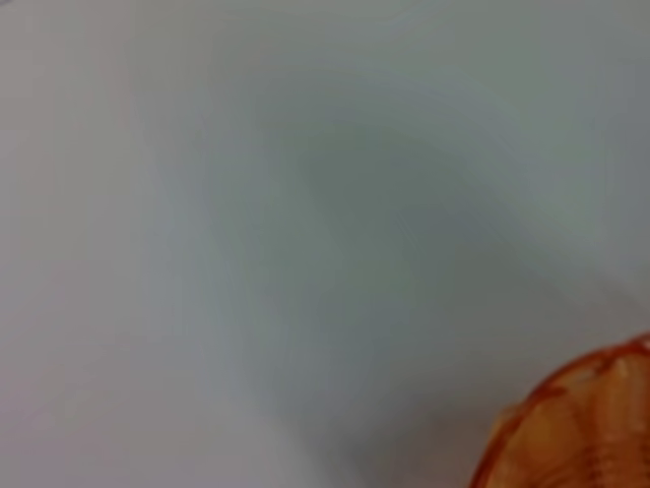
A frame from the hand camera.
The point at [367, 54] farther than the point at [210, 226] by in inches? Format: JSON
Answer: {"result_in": 2.0}
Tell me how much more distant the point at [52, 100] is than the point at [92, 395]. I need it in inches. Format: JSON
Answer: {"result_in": 1.9}
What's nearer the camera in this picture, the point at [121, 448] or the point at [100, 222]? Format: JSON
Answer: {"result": "point at [121, 448]"}
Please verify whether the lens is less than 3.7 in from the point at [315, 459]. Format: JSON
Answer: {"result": false}
